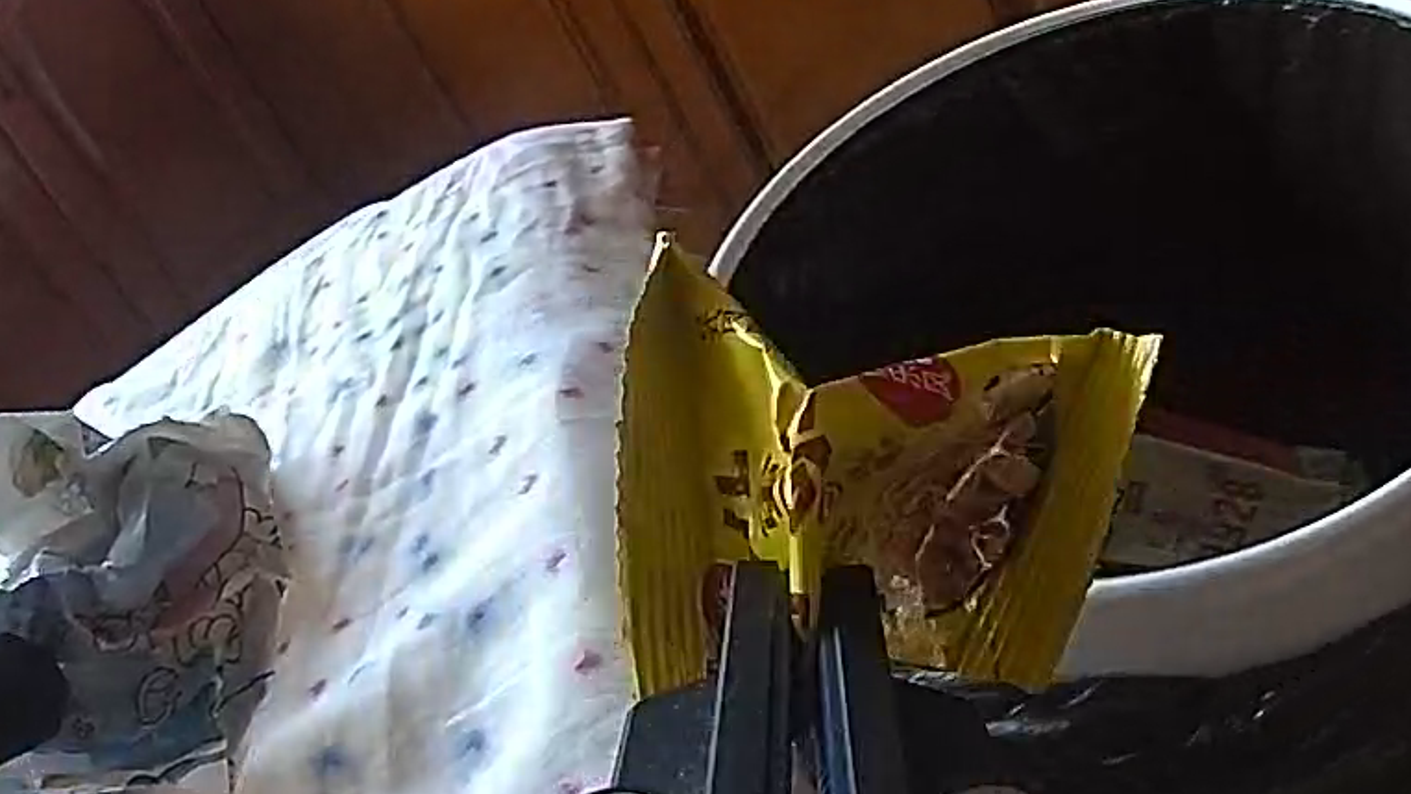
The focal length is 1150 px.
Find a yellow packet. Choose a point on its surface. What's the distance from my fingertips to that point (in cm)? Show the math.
Where the fingertips would meet: at (795, 616), depth ≈ 12.9 cm
Yellow packet: at (857, 474), depth ≈ 12.6 cm
Forward = object depth - fingertip depth = 12.6 - 12.9 = -0.3 cm
Right of the fingertips ≈ 0.7 cm
Down from the fingertips ≈ -1.7 cm
Distance = sqrt(forward^2 + right^2 + down^2) = sqrt((-0.3)^2 + 0.7^2 + (-1.7)^2) = 1.9 cm
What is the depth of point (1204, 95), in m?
0.322
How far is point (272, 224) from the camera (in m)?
1.702
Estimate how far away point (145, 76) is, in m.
1.509
